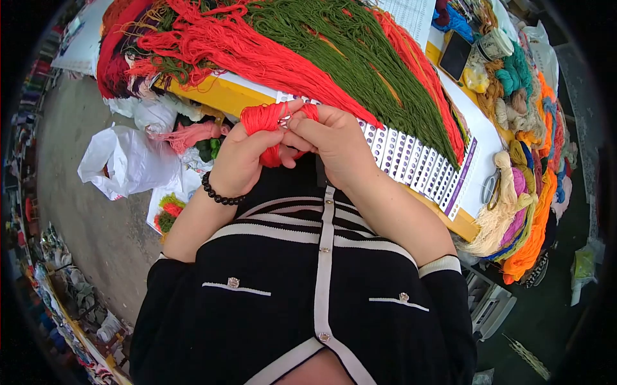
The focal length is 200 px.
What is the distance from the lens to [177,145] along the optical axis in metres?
0.84

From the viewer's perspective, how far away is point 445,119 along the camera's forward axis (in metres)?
0.34

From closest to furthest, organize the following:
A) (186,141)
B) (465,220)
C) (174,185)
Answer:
1. (465,220)
2. (186,141)
3. (174,185)

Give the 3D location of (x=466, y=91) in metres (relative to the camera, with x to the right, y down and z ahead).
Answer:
(0.461, -0.295, 0.372)

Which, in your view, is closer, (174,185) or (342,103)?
(342,103)

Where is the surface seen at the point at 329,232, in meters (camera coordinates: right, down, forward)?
(0.031, 0.050, 0.257)

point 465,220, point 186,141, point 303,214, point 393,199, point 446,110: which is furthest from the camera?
point 186,141

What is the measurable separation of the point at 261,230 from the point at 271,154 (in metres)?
0.10

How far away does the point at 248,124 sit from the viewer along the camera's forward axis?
0.22 metres

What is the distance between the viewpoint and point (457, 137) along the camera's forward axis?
353mm

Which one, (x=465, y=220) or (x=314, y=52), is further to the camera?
(x=465, y=220)

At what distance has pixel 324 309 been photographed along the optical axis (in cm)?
17.7

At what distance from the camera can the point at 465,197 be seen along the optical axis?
1.341ft

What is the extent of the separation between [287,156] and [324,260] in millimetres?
134

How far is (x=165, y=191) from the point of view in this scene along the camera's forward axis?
97.8 centimetres

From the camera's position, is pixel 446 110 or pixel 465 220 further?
pixel 465 220

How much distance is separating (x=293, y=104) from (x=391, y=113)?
0.753 feet

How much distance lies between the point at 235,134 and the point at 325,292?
20.6cm

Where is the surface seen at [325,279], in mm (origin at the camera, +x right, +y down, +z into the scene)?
(22, 92, 200)

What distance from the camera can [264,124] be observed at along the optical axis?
22.1cm

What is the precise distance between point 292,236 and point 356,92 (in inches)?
11.33

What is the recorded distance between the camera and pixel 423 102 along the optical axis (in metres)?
0.33

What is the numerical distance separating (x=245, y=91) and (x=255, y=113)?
0.20 metres
